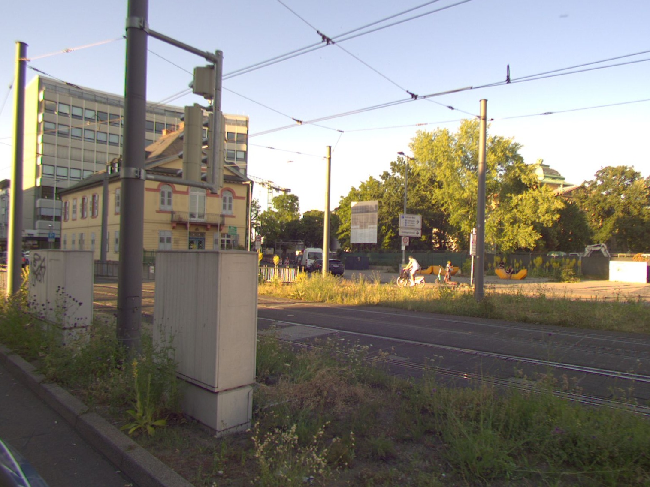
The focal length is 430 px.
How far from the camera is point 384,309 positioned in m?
12.3

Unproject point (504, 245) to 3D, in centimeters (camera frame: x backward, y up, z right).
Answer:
(-5840, -20, 2525)

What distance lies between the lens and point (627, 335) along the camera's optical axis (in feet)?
27.3

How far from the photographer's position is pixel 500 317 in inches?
413

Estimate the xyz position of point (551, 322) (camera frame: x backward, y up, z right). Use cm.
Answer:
(-975, -180, 534)

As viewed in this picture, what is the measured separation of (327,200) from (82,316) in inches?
554

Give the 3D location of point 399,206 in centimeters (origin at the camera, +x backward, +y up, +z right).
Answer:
(-6499, 548, 1150)

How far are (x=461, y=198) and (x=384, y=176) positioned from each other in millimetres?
15235

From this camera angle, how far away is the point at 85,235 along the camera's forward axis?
51.3 m

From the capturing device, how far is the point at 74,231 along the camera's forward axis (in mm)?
54200

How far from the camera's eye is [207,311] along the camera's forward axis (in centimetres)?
1142

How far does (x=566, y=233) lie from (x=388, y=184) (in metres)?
35.4

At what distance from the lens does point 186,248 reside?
146 inches

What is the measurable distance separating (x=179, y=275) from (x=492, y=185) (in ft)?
196

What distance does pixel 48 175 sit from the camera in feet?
225

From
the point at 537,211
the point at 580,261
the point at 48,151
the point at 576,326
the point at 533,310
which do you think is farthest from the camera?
the point at 48,151

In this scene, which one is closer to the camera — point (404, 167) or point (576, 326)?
point (576, 326)

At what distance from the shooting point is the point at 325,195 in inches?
766

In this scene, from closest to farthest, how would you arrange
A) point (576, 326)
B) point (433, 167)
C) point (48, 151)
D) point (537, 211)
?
point (576, 326), point (537, 211), point (433, 167), point (48, 151)

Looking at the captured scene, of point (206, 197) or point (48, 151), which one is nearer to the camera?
point (206, 197)

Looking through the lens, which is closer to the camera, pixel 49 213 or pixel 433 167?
pixel 433 167

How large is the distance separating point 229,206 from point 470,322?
3640 centimetres

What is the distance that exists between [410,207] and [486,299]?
55.4m
